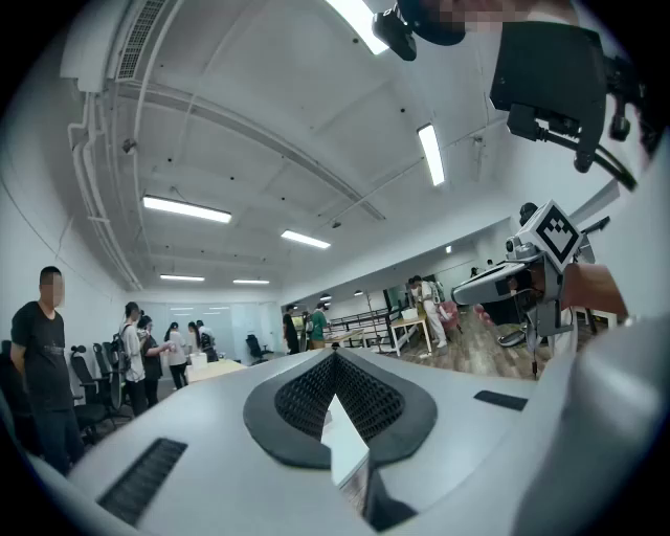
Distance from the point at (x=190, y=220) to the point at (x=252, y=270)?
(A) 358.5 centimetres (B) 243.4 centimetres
A
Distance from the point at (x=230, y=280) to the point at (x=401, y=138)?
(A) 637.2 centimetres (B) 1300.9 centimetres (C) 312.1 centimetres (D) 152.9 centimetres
A
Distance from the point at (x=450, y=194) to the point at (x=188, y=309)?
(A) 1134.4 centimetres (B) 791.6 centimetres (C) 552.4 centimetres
B
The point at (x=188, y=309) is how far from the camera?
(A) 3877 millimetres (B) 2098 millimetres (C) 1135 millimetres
A
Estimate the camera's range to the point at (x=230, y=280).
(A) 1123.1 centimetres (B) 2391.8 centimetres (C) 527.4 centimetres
C
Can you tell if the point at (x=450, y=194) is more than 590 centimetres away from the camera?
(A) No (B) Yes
A
